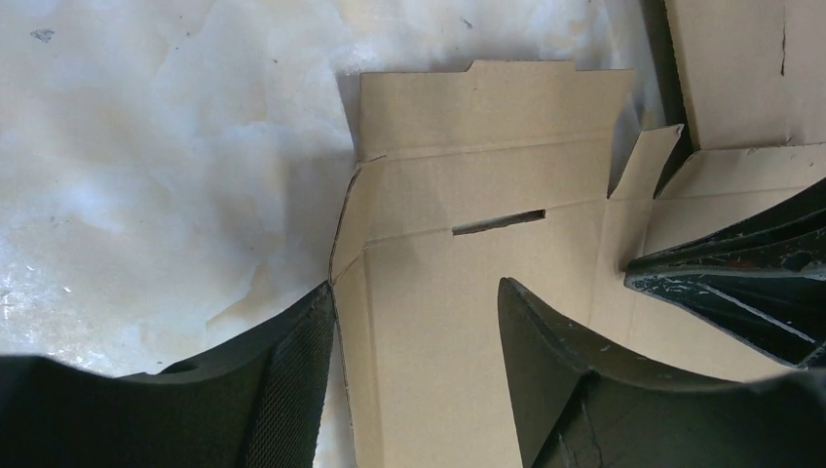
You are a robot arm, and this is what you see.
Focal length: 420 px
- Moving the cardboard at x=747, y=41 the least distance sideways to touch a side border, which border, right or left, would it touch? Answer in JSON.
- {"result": "right"}
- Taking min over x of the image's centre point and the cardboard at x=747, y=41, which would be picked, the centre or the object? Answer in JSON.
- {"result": "the centre"}
